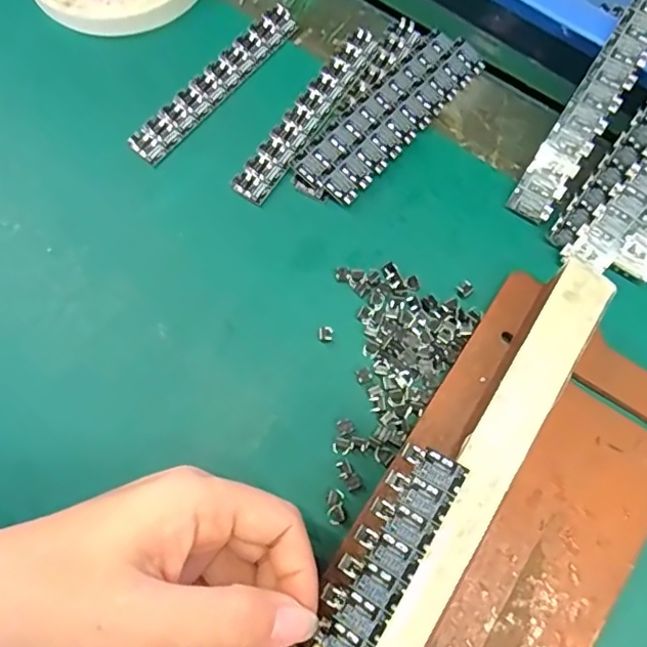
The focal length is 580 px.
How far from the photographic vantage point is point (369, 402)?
248 millimetres

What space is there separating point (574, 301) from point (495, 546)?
0.101 meters

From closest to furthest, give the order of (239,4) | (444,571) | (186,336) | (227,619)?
(227,619)
(444,571)
(186,336)
(239,4)

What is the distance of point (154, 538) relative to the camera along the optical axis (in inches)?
7.17

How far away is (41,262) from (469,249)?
201 mm

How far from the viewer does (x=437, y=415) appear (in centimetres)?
24.4

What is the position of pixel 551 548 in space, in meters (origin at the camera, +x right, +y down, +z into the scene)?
(0.090, 0.089, 0.230)

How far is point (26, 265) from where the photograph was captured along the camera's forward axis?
27.2 centimetres

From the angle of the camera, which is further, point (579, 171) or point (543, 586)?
point (579, 171)

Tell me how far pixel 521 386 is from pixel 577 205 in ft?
0.319

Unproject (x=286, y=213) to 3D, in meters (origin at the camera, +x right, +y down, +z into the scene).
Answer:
(-0.018, -0.053, 0.278)

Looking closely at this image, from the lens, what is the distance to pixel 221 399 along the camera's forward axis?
255 mm

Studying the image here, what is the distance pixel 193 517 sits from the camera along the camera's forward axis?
0.189 meters

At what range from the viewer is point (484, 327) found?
25.3 cm

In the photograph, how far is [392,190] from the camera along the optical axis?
0.279 meters

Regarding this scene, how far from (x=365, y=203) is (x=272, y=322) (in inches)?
2.85

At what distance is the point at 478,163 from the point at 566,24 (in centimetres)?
9.0

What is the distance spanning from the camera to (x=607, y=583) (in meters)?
0.227

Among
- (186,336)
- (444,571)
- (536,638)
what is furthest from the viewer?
(186,336)

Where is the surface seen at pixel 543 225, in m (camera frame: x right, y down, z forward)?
(0.103, -0.046, 0.271)

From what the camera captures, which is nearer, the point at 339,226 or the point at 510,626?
the point at 510,626

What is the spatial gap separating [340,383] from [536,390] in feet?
0.265

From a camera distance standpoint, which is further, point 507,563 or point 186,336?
point 186,336
